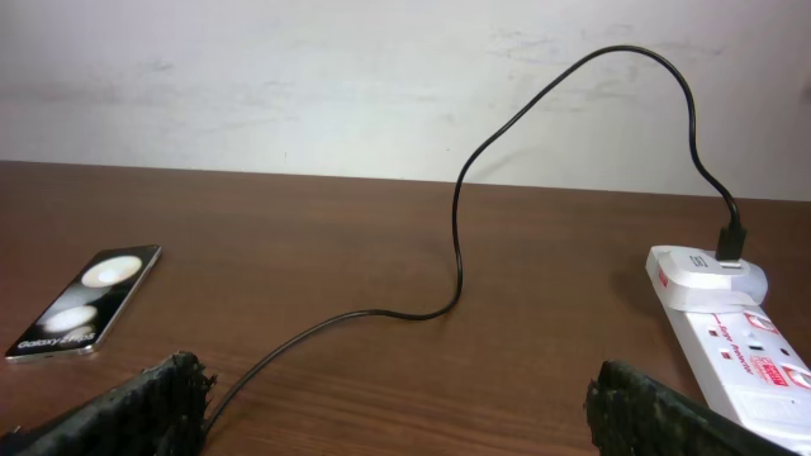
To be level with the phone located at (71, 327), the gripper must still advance 21.9 centimeters.
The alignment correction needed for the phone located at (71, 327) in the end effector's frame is 29.7 centimeters to the left and 16.2 centimeters down.
